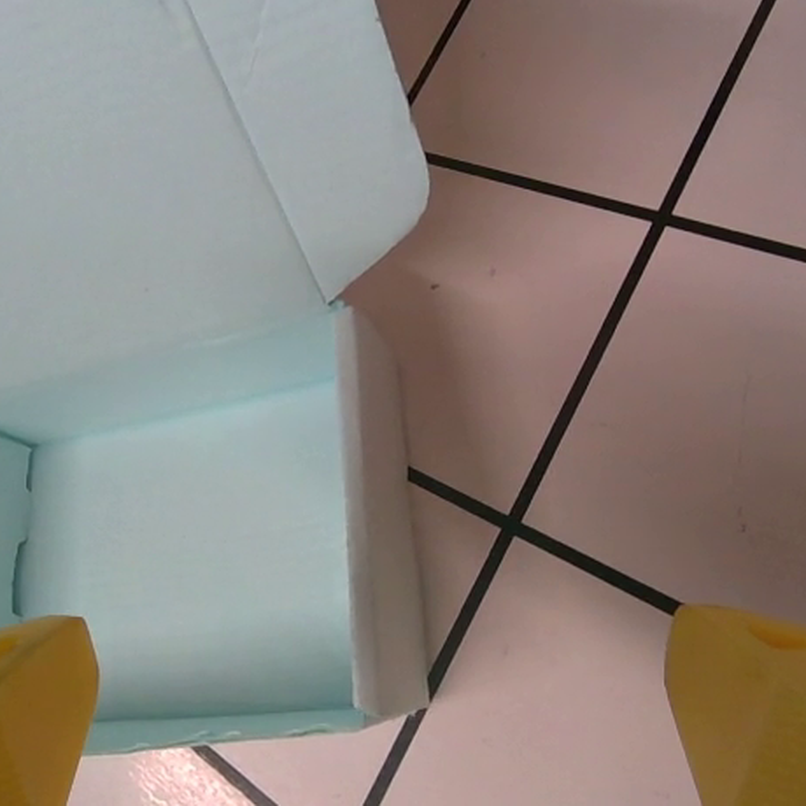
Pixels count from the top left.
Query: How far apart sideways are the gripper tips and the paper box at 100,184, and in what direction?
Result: 2.5 inches left.
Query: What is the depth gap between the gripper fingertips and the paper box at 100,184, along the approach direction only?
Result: 3.8 inches from the fingertips.
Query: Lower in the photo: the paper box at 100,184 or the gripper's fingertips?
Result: The gripper's fingertips are lower in the photo.
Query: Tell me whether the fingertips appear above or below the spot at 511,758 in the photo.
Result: In the photo, the fingertips are above the spot at 511,758.
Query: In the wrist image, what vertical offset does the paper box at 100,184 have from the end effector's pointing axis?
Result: The paper box at 100,184 is 1.7 inches up.
